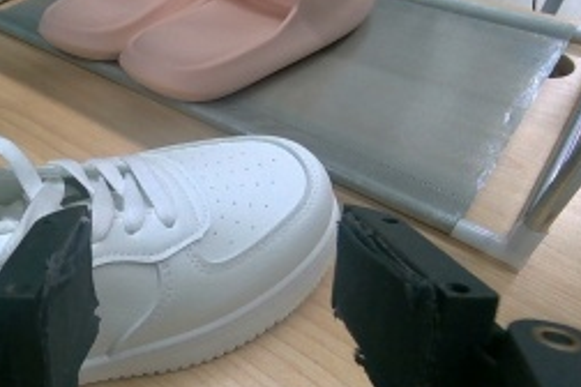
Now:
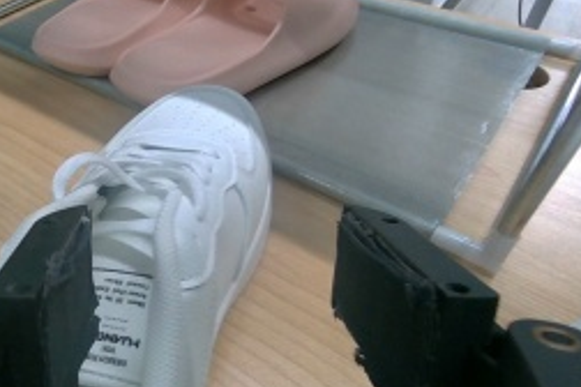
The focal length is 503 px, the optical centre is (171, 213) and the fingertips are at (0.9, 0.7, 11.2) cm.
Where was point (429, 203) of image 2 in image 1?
[451, 196]
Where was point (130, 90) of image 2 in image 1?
[139, 76]
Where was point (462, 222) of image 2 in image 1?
[484, 215]
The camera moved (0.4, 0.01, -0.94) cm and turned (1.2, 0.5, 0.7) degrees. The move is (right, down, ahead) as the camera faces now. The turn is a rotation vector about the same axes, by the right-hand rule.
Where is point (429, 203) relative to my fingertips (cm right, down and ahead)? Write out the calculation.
Same point in image 1: (451, 196)
Lens distortion: small
Without the rotation = (451, 196) rotated by (-1.2, -0.5, -0.7) degrees = (445, 203)
Parallax in x = 445 - 429 = 16 px
Pixels from centre = 445 - 171 = 274 px
Depth = (focal length * move right - pixels from centre * move ahead) / parallax = (503 * 0.4 - 274 * (-0.94)) / 16 = (201.2 - (-257.56)) / 16 = 458.76 / 16 = 28.7 cm
Right of the camera = (x - centre x) * depth / focal length = (429 - 171) * 28.7 / 503 = 14.7 cm
Down from the camera = (y - centre y) * depth / focal length = (203 - 213) * 28.7 / 503 = -0.6 cm
Offset = (right, down, depth) - fingertips = (14.7, -0.6, 28.7) - (0.9, 0.7, 11.2) = (13.8, -1.3, 17.5) cm
Would the fingertips close on that exact spot? no
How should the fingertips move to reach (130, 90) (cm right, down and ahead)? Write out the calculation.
Same point in image 1: (139, 76)
Lens distortion: small
Without the rotation = (139, 76) rotated by (-1.2, -0.5, -0.7) degrees = (133, 88)
Parallax in x = 133 - 130 = 3 px, too small to triangulate
Estimated depth ≈ 35.3 cm
Right of the camera = (x - centre x) * depth / focal length = (130 - 171) * 35.3 / 503 = -2.9 cm
Down from the camera = (y - centre y) * depth / focal length = (90 - 213) * 35.3 / 503 = -8.6 cm
Offset = (right, down, depth) - fingertips = (-2.9, -8.6, 35.3) - (0.9, 0.7, 11.2) = (-3.8, -9.3, 24.1) cm
Would the fingertips close on that exact spot? no
